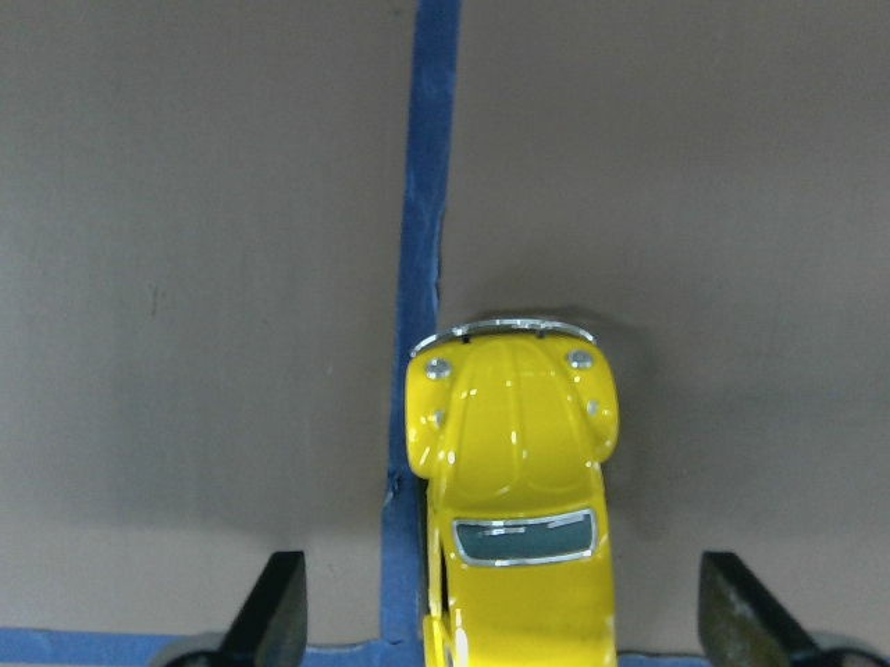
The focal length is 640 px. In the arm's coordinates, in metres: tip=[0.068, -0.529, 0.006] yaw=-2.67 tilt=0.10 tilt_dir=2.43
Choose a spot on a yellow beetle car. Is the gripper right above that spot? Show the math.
Yellow beetle car: pixel (511, 402)
Spot straight below the gripper: (498, 566)
Gap right in the image ≈ 0.000 m
Gap up in the image ≈ 0.048 m
Image right, in the arm's axes = (cos(yaw), sin(yaw)) = (cos(-2.67), sin(-2.67)) = (-0.891, -0.454)
Image up, in the arm's axes = (-sin(yaw), cos(yaw)) = (0.454, -0.891)
Move = gap right · image right + gap up · image up = 0.000 · (-0.891, -0.454) + 0.048 · (0.454, -0.891) = (0.022, -0.043) m
Target = tip + move = (0.068, -0.529) + (0.022, -0.043) = (0.090, -0.572) m
Length of the move = √(0.022² + (-0.043)²) = 0.048 m
Lined up (within 0.02 m)? 0.048 ≥ 0.02, so no
